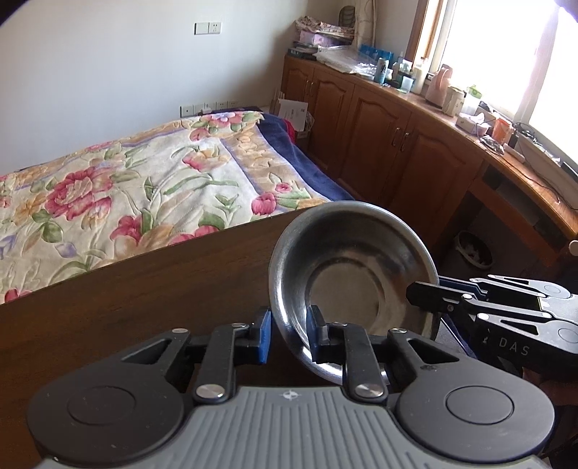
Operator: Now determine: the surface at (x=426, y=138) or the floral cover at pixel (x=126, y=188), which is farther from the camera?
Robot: surface at (x=426, y=138)
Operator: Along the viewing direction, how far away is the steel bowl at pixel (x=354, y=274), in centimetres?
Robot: 20.5
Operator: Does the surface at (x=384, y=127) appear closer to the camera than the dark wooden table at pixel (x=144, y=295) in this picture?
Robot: No.
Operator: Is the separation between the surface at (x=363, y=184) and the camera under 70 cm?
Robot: No.
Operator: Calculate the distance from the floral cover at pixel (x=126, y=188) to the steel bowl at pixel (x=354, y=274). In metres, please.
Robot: 0.734
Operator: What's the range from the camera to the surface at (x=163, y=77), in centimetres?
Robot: 126.0
